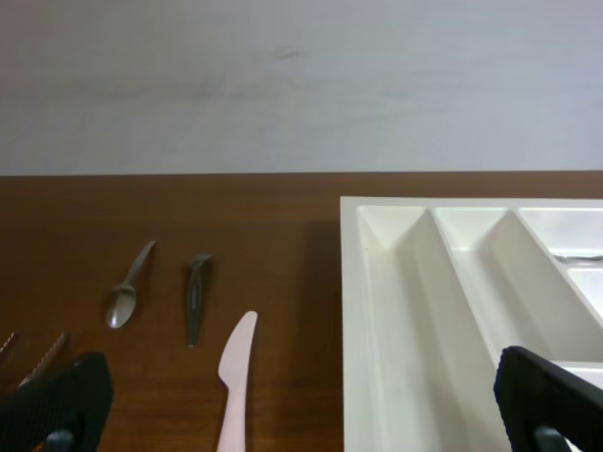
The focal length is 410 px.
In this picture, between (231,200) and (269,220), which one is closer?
(269,220)

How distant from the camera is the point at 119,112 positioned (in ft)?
1.899

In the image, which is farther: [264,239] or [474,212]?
[264,239]

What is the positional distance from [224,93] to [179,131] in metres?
0.088

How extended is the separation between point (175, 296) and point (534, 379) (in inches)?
13.38

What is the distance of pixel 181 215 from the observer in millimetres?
513

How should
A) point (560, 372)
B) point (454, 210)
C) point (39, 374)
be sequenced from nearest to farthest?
point (560, 372) < point (39, 374) < point (454, 210)

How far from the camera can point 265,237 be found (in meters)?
0.462

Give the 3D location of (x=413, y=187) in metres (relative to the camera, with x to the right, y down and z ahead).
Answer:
(0.155, -0.053, 0.562)

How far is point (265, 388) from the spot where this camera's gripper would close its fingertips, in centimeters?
21.1

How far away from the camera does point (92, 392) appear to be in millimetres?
88

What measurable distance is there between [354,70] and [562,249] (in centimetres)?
33.2

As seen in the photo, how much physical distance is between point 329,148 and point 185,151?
0.699 ft

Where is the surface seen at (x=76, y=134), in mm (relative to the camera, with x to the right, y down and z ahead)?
(-329, -133, 596)

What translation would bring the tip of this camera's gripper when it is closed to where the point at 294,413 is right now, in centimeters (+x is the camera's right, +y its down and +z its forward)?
(-0.5, 9.1, 17.6)

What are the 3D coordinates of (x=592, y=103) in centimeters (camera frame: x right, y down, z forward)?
(40.6, -17.1, 55.9)

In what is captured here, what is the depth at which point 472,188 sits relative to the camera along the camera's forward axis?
557 mm

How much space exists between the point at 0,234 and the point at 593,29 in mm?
781

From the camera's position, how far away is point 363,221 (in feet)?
1.351

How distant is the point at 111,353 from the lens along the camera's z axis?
32.0 centimetres

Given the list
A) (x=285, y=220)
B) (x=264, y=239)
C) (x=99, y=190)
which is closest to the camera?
(x=264, y=239)

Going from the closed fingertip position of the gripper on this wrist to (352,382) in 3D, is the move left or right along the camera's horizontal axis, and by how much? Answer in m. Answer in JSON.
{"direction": "right", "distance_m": 0.028}

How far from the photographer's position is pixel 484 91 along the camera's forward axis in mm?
556

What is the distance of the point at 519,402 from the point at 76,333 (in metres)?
0.350

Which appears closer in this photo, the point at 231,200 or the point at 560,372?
the point at 560,372

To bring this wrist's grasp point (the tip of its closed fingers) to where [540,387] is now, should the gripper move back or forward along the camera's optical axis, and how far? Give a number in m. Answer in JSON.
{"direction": "back", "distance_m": 0.018}

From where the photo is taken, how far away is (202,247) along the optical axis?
1.465 ft
